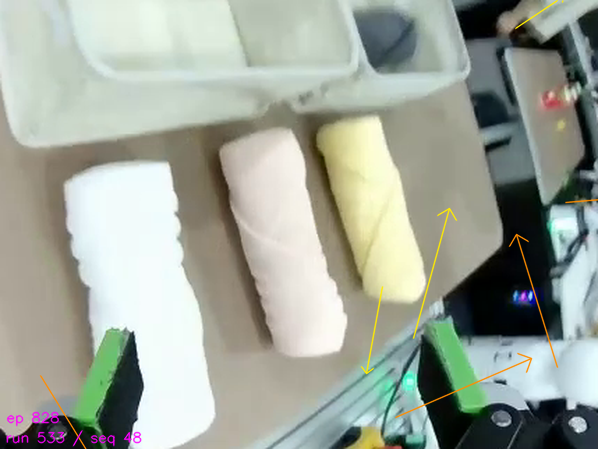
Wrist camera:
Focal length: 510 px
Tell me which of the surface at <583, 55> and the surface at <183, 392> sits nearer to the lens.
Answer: The surface at <183, 392> is closest.
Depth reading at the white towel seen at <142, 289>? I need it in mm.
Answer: Looks like 325 millimeters.
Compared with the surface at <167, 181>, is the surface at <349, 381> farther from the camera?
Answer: yes
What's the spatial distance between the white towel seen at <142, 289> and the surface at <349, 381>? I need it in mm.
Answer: Straight line: 558 millimeters.
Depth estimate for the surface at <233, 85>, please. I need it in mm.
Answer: About 361 millimeters from the camera.
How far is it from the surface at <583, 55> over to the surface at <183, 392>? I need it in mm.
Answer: approx 3919 millimeters
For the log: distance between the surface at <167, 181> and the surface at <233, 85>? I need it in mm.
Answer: roughly 86 millimeters
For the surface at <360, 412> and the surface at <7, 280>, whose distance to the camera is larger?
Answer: The surface at <360, 412>, by depth.
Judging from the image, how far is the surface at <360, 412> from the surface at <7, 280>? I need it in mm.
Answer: Best guess: 651 millimeters.
